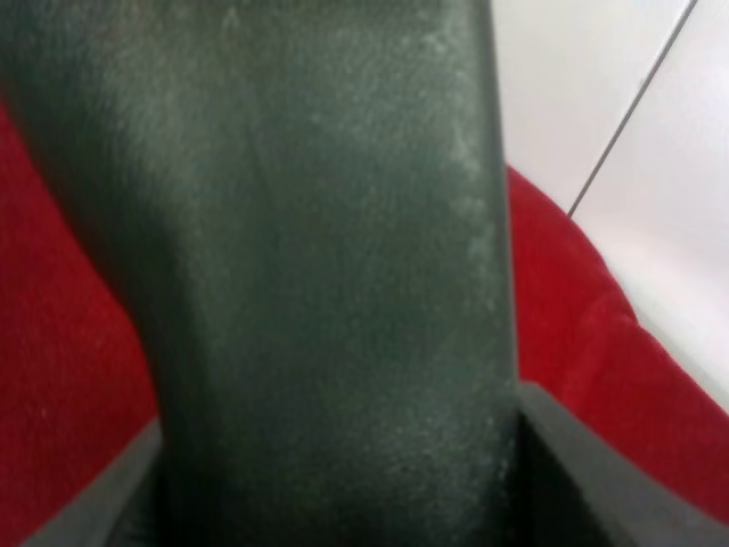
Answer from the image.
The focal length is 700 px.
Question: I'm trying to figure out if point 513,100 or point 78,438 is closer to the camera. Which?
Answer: Point 78,438

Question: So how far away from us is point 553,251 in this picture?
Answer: 15.6 inches

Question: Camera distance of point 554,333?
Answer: 14.5 inches

